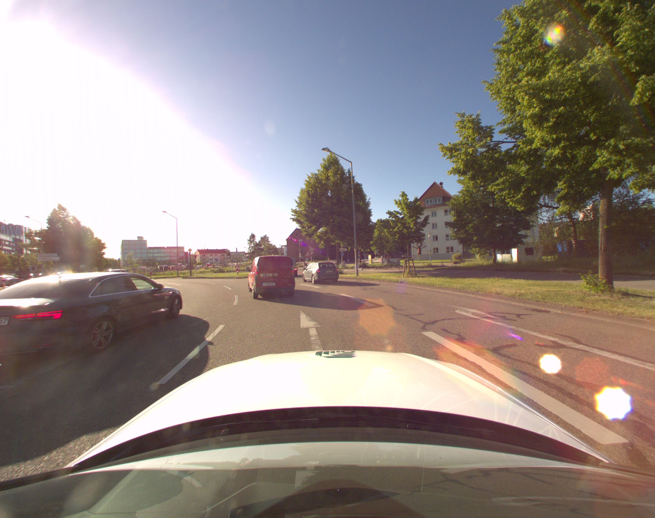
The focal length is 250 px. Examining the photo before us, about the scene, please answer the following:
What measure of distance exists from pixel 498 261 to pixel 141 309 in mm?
23202

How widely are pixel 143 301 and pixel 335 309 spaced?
191 inches

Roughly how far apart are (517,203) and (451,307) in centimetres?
524

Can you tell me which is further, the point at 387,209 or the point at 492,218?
the point at 492,218

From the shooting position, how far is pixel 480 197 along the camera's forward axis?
63.5 ft

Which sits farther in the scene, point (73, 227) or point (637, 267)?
point (73, 227)

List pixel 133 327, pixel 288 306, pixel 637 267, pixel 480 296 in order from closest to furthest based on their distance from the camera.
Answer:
pixel 133 327, pixel 288 306, pixel 480 296, pixel 637 267

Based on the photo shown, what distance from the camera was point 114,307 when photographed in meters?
4.68

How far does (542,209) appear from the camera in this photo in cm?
2073

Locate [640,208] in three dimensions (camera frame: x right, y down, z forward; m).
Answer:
(23.56, -3.73, 18.72)

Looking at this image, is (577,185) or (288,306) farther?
(577,185)

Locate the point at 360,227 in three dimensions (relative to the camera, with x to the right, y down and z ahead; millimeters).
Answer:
(2698, -2838, 23100)

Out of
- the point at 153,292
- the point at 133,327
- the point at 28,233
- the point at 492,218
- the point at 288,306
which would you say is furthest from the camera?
the point at 28,233

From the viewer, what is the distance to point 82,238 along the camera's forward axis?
48.6 meters

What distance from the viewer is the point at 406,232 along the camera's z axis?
1625cm

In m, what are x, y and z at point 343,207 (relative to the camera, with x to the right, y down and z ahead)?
(0.97, -4.32, 21.34)

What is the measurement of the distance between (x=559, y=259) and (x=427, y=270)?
27.5 ft

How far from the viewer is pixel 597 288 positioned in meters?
7.43

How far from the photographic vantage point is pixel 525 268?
52.6 feet

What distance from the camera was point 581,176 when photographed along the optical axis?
26.7 feet

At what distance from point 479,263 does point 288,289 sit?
60.0ft

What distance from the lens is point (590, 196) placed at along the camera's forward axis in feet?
29.1

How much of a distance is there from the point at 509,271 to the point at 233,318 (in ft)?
55.8
